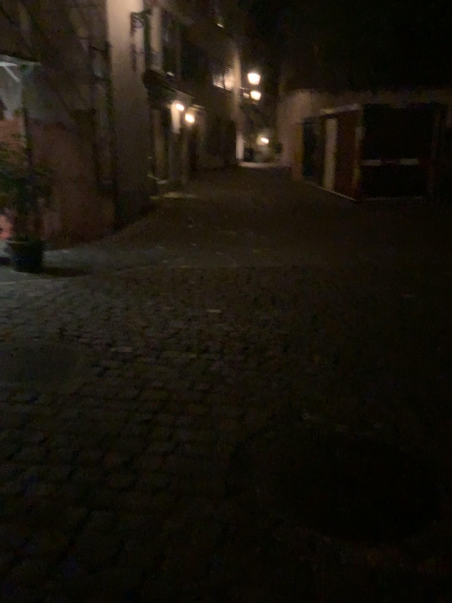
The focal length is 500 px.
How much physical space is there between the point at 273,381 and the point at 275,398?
239 mm

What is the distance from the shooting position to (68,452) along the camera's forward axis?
2461 mm

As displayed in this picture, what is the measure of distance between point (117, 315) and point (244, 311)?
122cm

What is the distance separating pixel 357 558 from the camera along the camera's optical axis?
5.91 feet

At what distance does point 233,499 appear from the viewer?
212cm

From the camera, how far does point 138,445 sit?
252 centimetres

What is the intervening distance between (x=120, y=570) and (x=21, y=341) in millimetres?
2595

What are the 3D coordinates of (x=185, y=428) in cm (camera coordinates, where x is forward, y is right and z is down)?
(267, -21, 71)

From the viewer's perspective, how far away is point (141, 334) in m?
4.17

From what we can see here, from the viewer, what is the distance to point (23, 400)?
2990mm

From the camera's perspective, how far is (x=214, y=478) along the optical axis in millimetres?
2258

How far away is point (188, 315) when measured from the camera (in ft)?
15.6

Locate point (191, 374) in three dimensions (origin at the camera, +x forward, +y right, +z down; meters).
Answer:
(3.35, -0.23, 0.53)

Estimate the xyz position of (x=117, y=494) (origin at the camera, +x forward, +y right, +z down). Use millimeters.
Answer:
(2145, -457, 851)

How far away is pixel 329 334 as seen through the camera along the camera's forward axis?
4.22 meters
